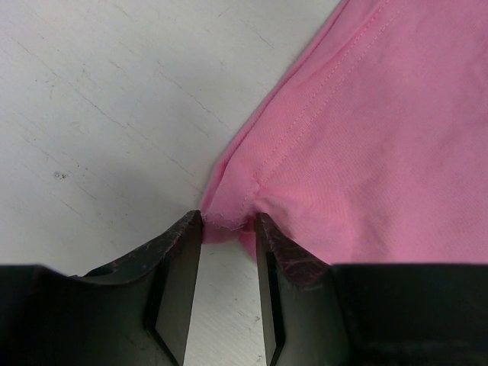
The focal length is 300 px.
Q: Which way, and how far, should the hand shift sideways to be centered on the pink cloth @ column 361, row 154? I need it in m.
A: I'd say 0.067 metres right.
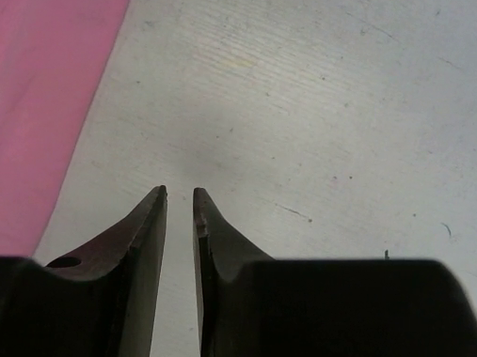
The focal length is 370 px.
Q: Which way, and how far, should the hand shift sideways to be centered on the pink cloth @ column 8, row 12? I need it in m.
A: I'd say 0.116 metres left.
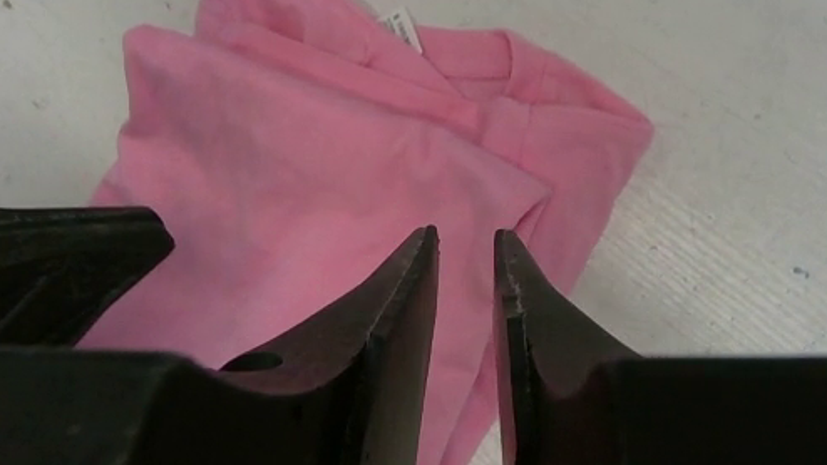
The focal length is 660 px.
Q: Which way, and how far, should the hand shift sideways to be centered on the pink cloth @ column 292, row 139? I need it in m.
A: I'd say 0.085 metres left.
